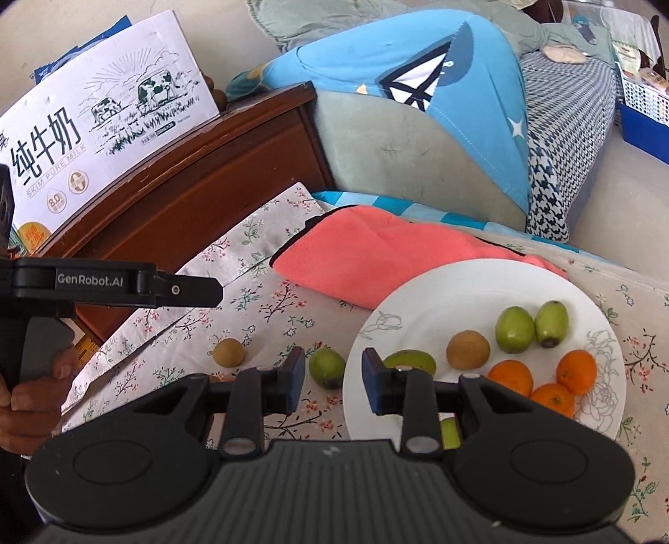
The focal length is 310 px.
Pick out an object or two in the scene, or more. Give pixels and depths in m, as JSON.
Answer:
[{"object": "milk carton box", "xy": [100, 125], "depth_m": 0.295}, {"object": "blue cover", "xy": [460, 84], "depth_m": 0.240}, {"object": "brown fruit", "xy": [468, 350], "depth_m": 0.185}]

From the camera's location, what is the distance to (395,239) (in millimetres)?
303

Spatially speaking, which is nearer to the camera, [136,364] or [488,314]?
[488,314]

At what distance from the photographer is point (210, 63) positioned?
22.99 inches

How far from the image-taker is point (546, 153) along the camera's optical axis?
0.983 ft

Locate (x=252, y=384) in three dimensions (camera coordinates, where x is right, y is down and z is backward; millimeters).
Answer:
(-22, 29, -83)

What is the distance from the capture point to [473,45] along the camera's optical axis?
20.3 cm

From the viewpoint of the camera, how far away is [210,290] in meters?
0.184

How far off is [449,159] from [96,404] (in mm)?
533

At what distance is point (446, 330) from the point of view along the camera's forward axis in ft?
0.740

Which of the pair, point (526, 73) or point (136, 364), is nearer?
point (136, 364)

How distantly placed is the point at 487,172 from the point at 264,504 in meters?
0.339

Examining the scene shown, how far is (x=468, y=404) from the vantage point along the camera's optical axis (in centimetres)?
7.2

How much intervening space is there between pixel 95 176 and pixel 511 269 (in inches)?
19.51

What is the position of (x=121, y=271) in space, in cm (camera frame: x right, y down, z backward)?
(-9.6, -0.5, -12.0)

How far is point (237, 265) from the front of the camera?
398 mm

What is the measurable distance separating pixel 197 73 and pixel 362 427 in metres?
0.481

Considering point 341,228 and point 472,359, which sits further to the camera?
point 341,228
